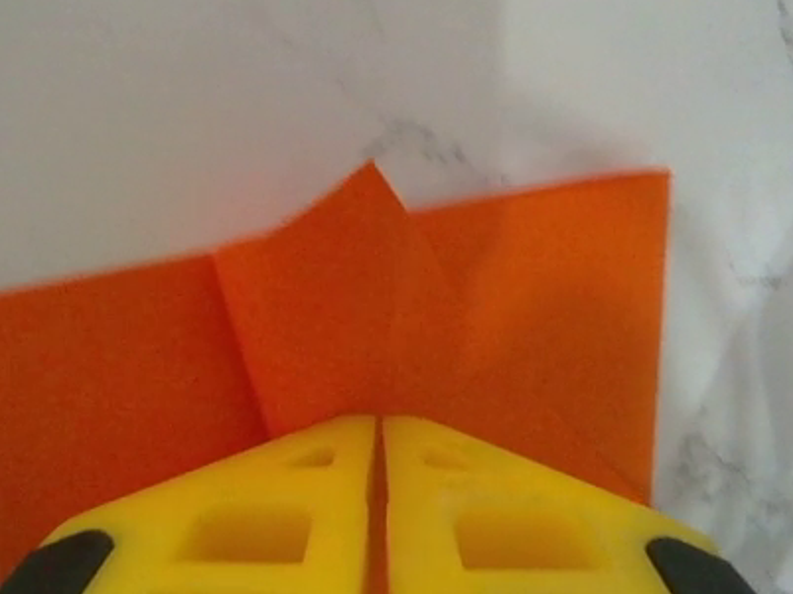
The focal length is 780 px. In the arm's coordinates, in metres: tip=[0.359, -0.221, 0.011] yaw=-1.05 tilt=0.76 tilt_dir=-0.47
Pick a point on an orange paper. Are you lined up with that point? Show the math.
Orange paper: pixel (500, 316)
Spot straight below the gripper: (376, 454)
Gap right in the picture ≈ 0.019 m
Gap up in the picture ≈ 0.015 m
Picture right, in the arm's axes = (cos(yaw), sin(yaw)) = (cos(-1.05), sin(-1.05)) = (0.498, -0.867)
Picture up, in the arm's axes = (-sin(yaw), cos(yaw)) = (0.867, 0.498)
Move = gap right × picture right + gap up × picture up = 0.019 × (0.498, -0.867) + 0.015 × (0.867, 0.498) = (0.022, -0.009) m
Goal = tip + move = (0.359, -0.221) + (0.022, -0.009) = (0.381, -0.230) m
Distance to move = √(0.022² + (-0.009)²) = 0.024 m
Lined up (within 0.02 m)? 0.024 ≥ 0.02, so no
